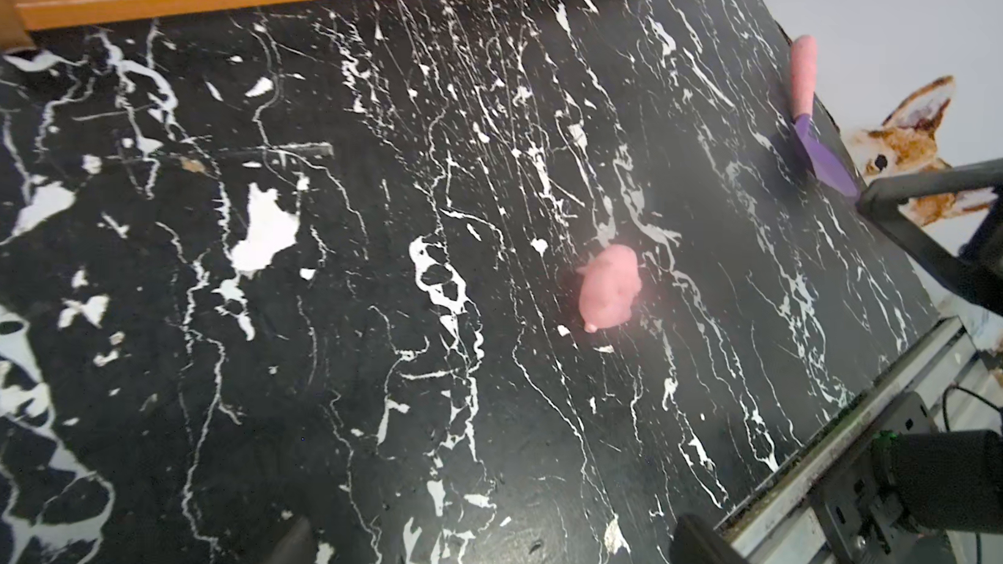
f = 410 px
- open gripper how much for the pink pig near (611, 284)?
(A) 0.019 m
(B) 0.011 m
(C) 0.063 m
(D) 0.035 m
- D
